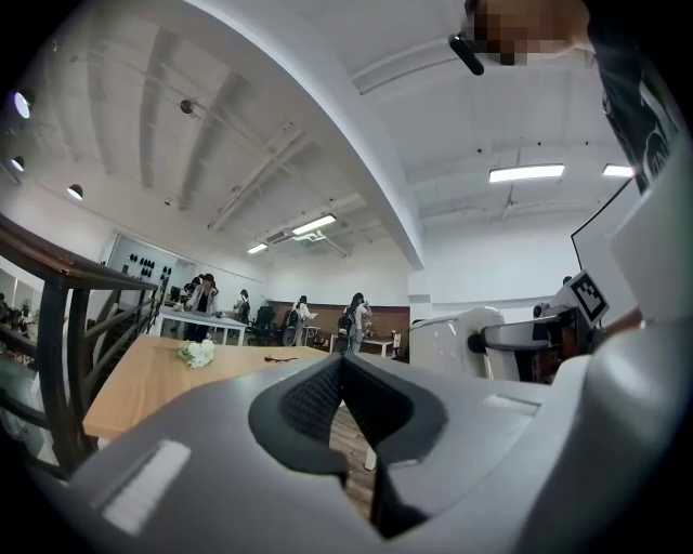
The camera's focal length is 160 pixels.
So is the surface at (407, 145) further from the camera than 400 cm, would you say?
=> No.
